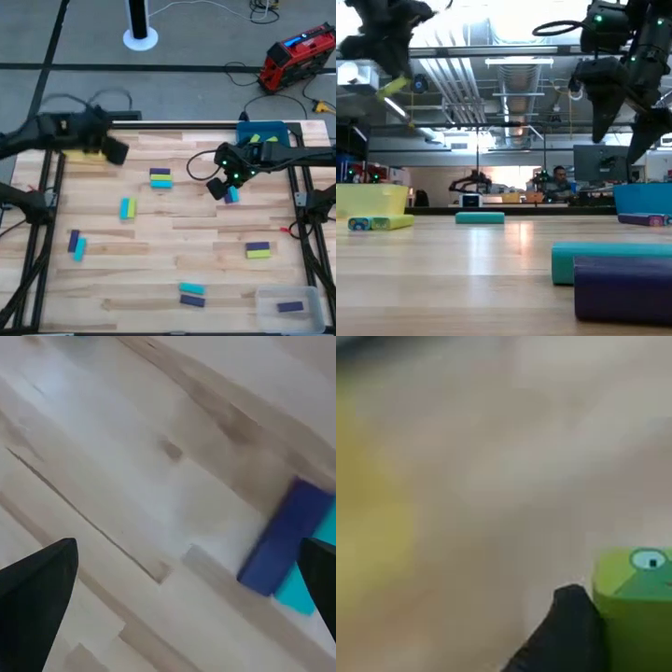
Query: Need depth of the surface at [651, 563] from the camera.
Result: 3.8 inches
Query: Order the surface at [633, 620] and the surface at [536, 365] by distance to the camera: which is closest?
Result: the surface at [633, 620]
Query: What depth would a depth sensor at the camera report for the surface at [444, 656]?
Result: 13.5 inches
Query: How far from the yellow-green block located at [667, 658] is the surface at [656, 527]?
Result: 10.5 inches
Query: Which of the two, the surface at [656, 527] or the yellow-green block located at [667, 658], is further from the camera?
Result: the surface at [656, 527]
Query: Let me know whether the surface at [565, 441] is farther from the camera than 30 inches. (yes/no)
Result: no
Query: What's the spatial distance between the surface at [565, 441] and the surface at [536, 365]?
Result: 2.1 inches
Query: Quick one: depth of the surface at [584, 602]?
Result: 3.8 inches
